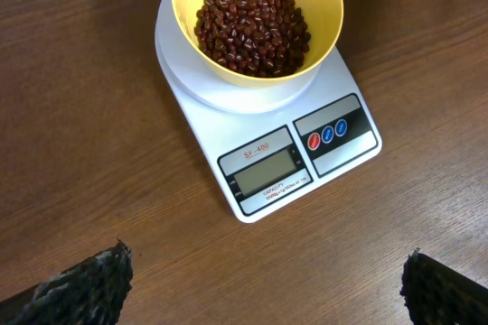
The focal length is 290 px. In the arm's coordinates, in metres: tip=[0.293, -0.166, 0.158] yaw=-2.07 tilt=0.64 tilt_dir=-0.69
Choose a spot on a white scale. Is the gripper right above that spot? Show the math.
White scale: pixel (278, 150)
Spot straight below the gripper: (244, 232)
Gap right in the image ≈ 0.026 m
Gap up in the image ≈ 0.071 m
Image right, in the arm's axes = (cos(yaw), sin(yaw)) = (cos(-2.07), sin(-2.07)) = (-0.479, -0.878)
Image up, in the arm's axes = (-sin(yaw), cos(yaw)) = (0.878, -0.479)
Move = gap right × image right + gap up × image up = 0.026 × (-0.479, -0.878) + 0.071 × (0.878, -0.479) = (0.050, -0.057) m
Target = tip + move = (0.293, -0.166) + (0.050, -0.057) = (0.343, -0.223) m
Distance to move = √(0.050² + (-0.057)²) = 0.076 m
Lined up (within 0.02 m)? 0.076 ≥ 0.02, so no
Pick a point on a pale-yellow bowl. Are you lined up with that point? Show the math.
Pale-yellow bowl: pixel (323, 30)
Spot straight below the gripper: (244, 232)
Gap right in the image ≈ 0.054 m
Gap up in the image ≈ 0.159 m
Image right, in the arm's axes = (cos(yaw), sin(yaw)) = (cos(-2.07), sin(-2.07)) = (-0.479, -0.878)
Image up, in the arm's axes = (-sin(yaw), cos(yaw)) = (0.878, -0.479)
Move = gap right × image right + gap up × image up = 0.054 × (-0.479, -0.878) + 0.159 × (0.878, -0.479) = (0.114, -0.124) m
Target = tip + move = (0.293, -0.166) + (0.114, -0.124) = (0.407, -0.290) m
Distance to move = √(0.114² + (-0.124)²) = 0.168 m
Lined up (within 0.02 m)? 0.168 ≥ 0.02, so no
